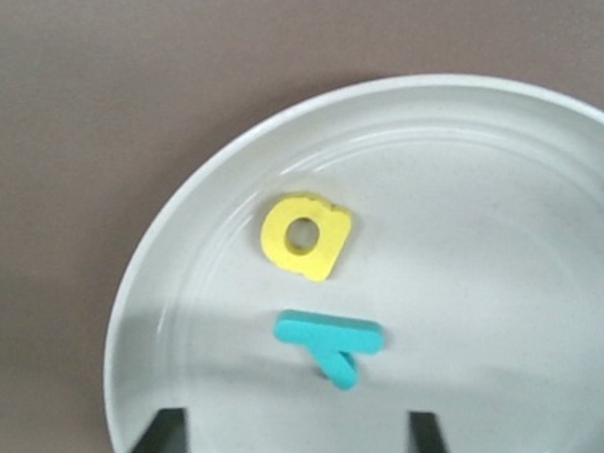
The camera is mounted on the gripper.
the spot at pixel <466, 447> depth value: 22 cm
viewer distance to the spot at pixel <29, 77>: 19 cm
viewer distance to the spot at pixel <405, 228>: 20 cm
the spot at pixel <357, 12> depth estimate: 18 cm
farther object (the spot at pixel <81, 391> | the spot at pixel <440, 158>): The spot at pixel <81, 391>
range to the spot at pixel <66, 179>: 20 cm
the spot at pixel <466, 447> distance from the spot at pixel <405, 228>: 8 cm
